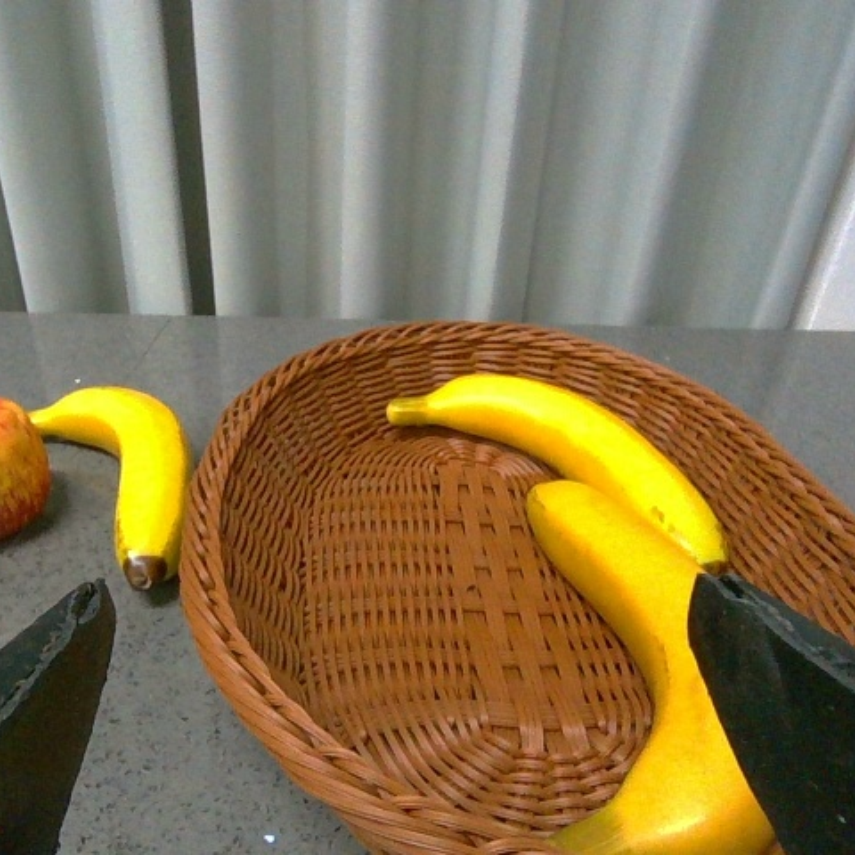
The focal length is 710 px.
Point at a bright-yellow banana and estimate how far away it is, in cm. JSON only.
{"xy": [537, 417], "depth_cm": 38.7}
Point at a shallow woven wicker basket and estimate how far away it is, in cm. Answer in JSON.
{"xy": [385, 627], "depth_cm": 29.5}
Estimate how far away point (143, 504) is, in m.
0.331
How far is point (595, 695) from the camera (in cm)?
26.5
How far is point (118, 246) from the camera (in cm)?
66.2
